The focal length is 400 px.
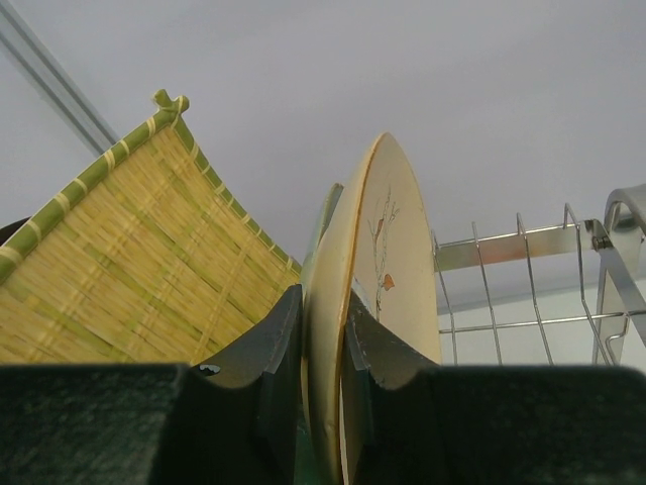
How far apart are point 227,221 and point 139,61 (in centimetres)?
32.2

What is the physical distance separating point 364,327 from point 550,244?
0.236 metres

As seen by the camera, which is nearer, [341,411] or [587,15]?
[341,411]

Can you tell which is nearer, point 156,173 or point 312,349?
point 312,349

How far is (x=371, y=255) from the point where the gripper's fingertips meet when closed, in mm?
59

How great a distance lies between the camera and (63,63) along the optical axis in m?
0.474

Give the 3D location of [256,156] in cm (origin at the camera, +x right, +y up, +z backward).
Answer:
(-9.3, 12.5, -53.6)

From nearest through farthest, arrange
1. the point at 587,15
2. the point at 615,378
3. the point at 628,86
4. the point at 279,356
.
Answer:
the point at 615,378 < the point at 279,356 < the point at 587,15 < the point at 628,86

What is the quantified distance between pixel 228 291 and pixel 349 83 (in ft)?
1.032

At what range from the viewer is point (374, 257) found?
20.3 centimetres

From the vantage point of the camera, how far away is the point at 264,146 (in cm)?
52.5

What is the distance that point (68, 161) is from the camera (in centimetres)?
49.3

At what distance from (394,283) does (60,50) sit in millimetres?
497

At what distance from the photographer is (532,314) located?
0.636m

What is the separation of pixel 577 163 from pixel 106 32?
1.935ft

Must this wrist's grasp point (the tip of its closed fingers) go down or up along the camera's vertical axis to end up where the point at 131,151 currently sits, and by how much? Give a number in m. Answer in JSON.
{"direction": "up", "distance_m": 0.069}

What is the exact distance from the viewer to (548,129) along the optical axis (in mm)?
474

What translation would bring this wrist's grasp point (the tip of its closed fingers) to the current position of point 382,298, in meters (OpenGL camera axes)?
(0.032, -0.009, -0.062)

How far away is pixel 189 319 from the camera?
0.221m

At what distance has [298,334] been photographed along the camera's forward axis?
0.112 metres

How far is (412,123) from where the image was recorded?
19.10 inches

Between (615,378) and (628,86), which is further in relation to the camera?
(628,86)

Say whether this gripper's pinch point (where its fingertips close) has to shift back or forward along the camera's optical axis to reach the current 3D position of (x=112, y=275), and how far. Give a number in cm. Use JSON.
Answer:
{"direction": "forward", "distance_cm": 4.0}

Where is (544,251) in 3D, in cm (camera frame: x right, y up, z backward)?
(15.9, -0.2, -28.6)

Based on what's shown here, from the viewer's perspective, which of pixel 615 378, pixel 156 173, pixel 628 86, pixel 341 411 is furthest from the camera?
pixel 628 86

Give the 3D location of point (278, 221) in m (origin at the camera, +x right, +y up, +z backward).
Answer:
(-0.073, 0.042, -0.612)

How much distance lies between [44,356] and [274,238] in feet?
1.579
